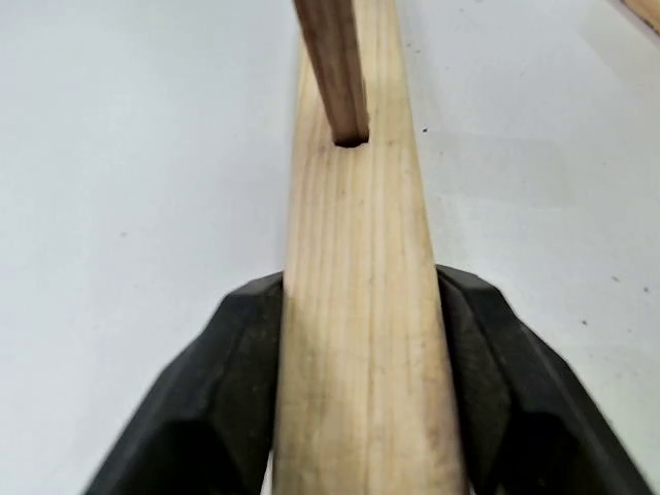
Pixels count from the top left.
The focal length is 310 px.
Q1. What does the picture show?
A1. A black gripper is holding a light wooden bar that has a darker wooden piece set into a hole in it.

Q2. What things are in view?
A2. A pale wooden bar, a darker wooden piece, two black gripper fingers, a white surface and part of another wooden piece.

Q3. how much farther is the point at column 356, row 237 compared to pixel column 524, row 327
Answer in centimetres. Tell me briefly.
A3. Just about 2.4 centimeters.

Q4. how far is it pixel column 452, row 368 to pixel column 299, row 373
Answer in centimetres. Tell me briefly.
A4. Close to 3.6 centimeters.

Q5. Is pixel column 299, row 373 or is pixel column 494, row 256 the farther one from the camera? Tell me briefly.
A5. Looks like pixel column 494, row 256.

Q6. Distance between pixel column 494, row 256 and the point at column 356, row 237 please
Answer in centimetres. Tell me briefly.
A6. ~5.5 centimeters

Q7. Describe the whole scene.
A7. Two black gripper fingers hold a pale wooden bar between them, above a white surface with a few dark specks. A darker, reddish-brown wooden piece stands in a hole in the bar. A bit of another wooden piece shows in the top right corner.

